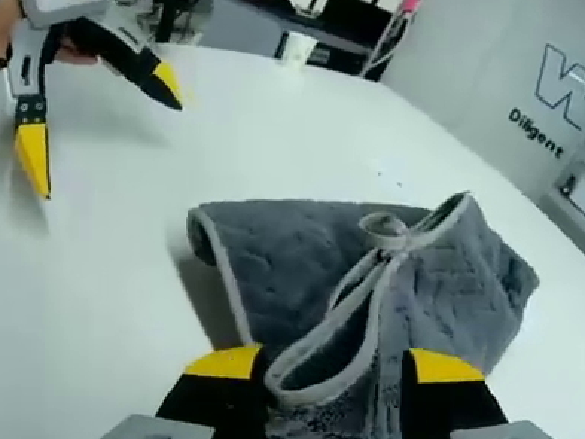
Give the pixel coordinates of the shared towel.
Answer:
(380, 314)

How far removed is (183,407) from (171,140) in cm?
28.1

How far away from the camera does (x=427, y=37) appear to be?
6.993ft

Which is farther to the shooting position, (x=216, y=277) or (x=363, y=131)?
(x=363, y=131)

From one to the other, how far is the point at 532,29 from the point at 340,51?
1.624 m

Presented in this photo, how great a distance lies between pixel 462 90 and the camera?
2117 mm

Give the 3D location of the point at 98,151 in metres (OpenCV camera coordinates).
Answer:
(-0.181, -0.061, 0.248)

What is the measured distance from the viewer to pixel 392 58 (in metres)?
2.386

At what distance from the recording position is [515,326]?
0.637ft

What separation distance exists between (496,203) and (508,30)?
2224mm

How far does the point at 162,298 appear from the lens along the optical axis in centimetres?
17.7

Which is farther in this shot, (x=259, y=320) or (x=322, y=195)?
(x=322, y=195)

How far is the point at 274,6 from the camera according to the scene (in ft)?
7.120

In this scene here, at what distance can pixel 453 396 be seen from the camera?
2.75 inches

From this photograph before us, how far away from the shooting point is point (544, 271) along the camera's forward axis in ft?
1.324

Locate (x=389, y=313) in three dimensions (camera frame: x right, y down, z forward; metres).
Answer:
(0.050, 0.050, 0.154)

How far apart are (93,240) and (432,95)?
267.9cm
